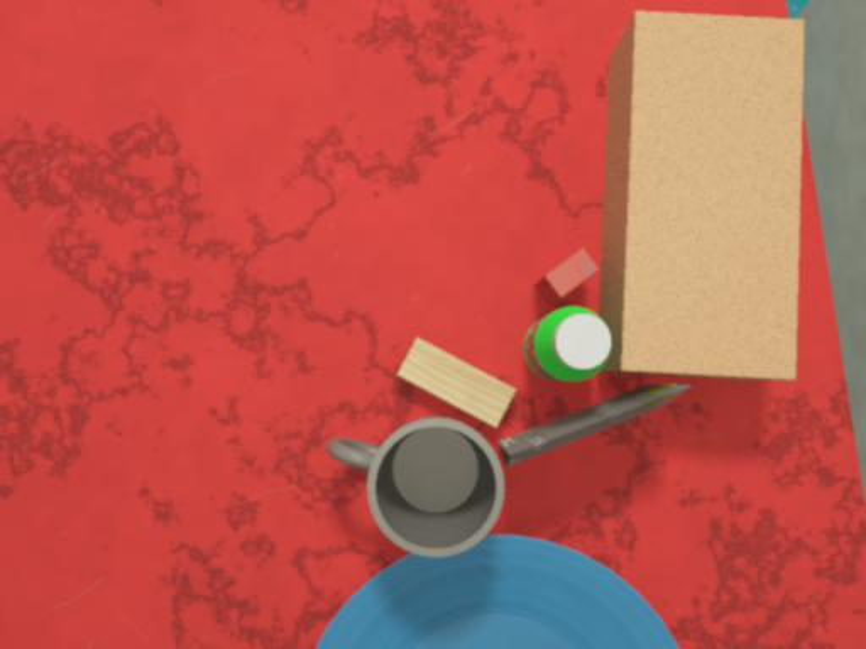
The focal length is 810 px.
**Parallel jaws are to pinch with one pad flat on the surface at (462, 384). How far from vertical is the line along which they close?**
About 0 deg

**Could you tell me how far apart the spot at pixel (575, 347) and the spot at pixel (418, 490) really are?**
About 15.9cm

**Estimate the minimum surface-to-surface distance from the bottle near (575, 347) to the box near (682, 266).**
About 0.5cm

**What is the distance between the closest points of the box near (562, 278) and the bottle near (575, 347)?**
About 0.7cm

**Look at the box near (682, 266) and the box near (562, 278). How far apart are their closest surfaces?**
About 1.1cm

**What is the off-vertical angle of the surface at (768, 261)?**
About 90 deg

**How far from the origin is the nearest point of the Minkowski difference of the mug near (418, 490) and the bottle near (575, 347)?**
About 5.4cm

